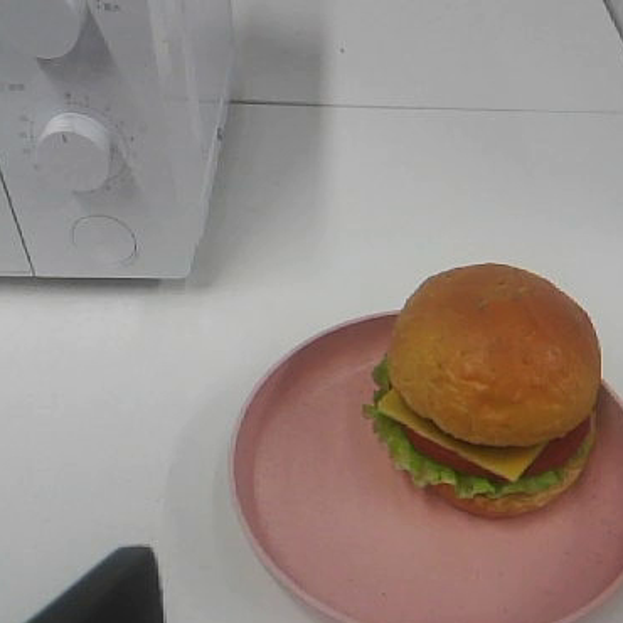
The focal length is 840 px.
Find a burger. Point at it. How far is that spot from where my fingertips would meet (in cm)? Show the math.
Where the fingertips would meet: at (389, 593), depth ≈ 12.0 cm
Burger: at (490, 379), depth ≈ 35.0 cm
Forward = object depth - fingertip depth = 35.0 - 12.0 = 23.0 cm
Right of the fingertips ≈ 4.3 cm
Down from the fingertips ≈ -2.9 cm
Straight-line distance = √(forward² + right² + down²) = √(23.0² + 4.3² + (-2.9)²) = 23.6 cm
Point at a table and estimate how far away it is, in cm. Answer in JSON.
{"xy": [17, 421], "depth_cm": 43.8}
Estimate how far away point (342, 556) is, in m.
0.38
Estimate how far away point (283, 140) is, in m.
0.63
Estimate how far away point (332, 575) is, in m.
0.38
